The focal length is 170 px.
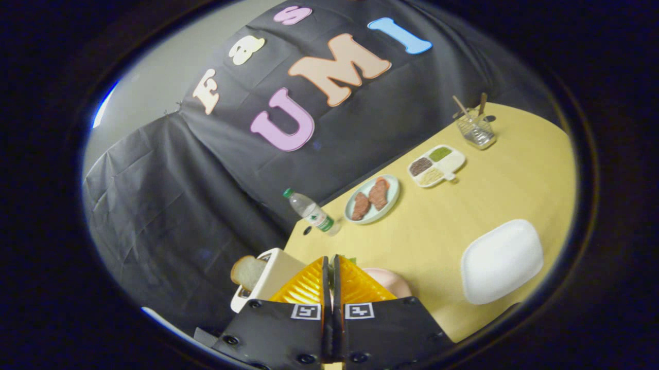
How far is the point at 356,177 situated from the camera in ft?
2.795

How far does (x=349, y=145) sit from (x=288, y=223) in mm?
686

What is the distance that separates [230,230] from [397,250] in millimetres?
891

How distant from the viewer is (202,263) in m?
0.634

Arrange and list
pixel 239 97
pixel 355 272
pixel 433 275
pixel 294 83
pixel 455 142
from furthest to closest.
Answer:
pixel 239 97 > pixel 294 83 > pixel 455 142 > pixel 433 275 > pixel 355 272

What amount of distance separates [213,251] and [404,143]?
1.183 metres

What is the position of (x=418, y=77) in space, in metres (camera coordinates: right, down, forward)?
(0.373, -0.575, 0.500)

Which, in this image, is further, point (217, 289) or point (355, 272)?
point (217, 289)

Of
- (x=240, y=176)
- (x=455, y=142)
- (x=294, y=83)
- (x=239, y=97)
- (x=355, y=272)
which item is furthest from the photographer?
(x=240, y=176)

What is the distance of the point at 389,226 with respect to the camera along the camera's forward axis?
15.80 inches

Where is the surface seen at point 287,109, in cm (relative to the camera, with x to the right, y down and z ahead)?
(-22.4, -45.1, 69.6)

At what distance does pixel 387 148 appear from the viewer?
0.738m

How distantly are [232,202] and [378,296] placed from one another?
39.77 inches

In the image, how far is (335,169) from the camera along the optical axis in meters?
0.847

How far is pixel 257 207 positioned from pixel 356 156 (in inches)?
26.64

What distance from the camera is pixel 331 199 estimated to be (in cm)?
93.6

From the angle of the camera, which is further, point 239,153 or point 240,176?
point 240,176

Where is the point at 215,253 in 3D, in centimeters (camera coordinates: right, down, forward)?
(-65.9, 39.2, 70.9)

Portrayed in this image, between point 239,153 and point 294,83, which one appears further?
point 239,153

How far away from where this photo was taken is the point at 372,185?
0.613 m

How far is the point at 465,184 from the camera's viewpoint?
0.310 m

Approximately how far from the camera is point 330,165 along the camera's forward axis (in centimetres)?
83.8

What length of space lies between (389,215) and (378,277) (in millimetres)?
211
